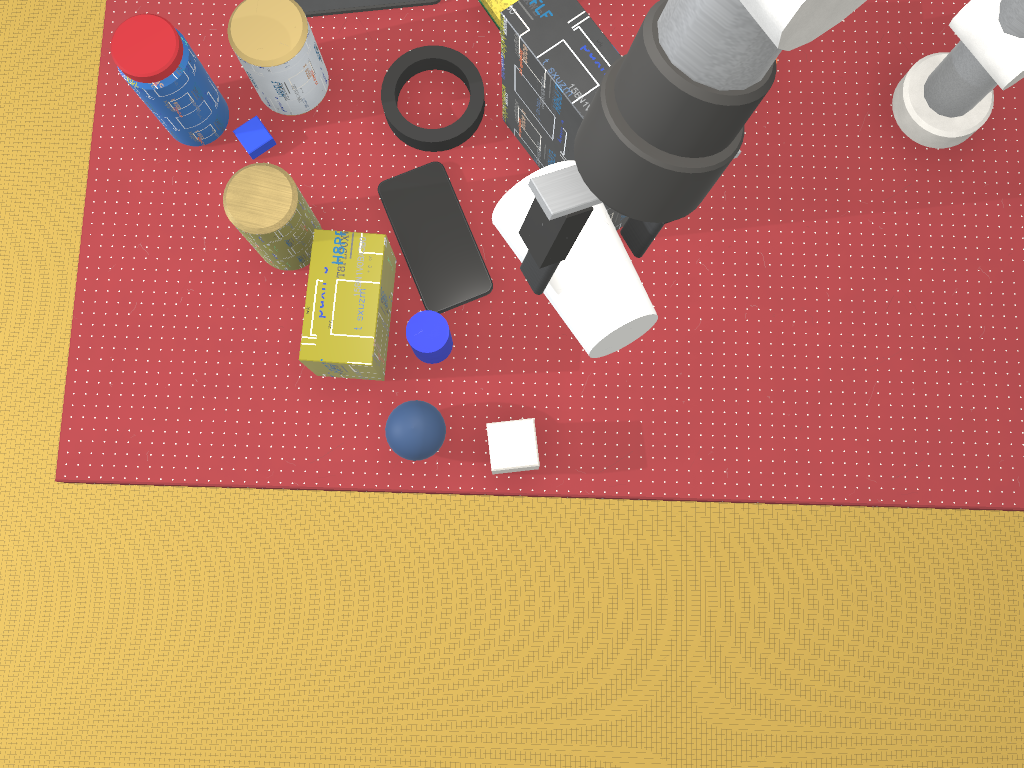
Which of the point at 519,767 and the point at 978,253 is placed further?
the point at 519,767

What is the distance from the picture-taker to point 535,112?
0.868 meters

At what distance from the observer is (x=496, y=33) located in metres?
0.998

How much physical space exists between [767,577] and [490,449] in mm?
897

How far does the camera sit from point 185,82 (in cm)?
86.5

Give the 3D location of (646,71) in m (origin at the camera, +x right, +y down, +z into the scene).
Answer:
(0.058, -0.135, 0.416)

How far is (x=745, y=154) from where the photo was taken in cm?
97.6

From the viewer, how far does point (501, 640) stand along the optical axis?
62.87 inches

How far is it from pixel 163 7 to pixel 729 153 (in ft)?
2.543

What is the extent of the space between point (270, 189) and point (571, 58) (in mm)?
284

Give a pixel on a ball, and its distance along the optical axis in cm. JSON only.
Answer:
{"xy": [415, 430], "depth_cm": 87.4}

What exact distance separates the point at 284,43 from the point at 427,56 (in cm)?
15.3

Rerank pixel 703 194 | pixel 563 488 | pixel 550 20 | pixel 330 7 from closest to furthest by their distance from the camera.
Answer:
pixel 703 194 < pixel 550 20 < pixel 563 488 < pixel 330 7

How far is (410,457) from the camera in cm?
88.8

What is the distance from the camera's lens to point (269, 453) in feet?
3.042

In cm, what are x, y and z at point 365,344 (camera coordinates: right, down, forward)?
(-13.1, -3.5, 86.0)

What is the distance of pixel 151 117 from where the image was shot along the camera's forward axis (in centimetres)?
98.4
